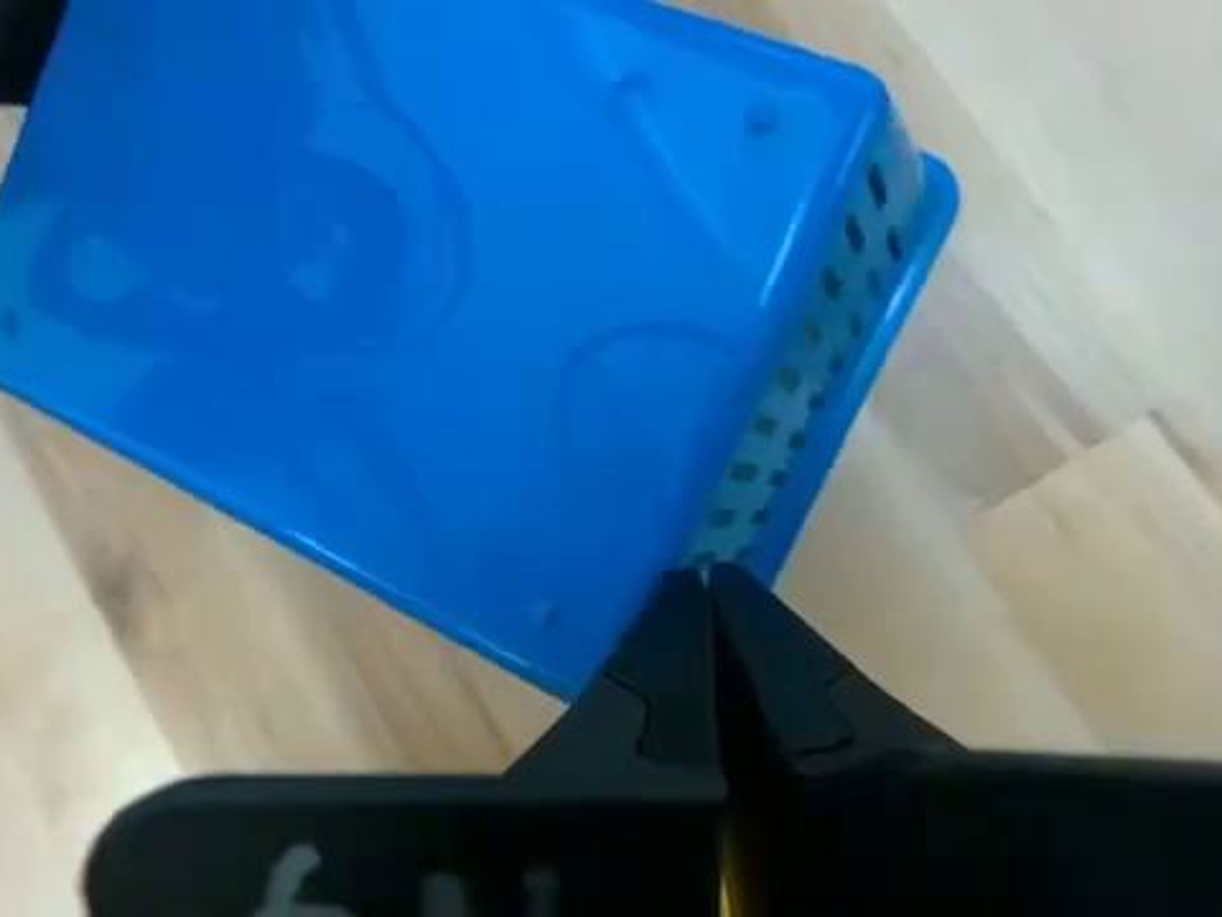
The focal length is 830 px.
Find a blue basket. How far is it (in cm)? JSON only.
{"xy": [456, 268], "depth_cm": 10.8}
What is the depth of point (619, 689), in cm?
7.1
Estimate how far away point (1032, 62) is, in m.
0.14
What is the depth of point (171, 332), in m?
0.12
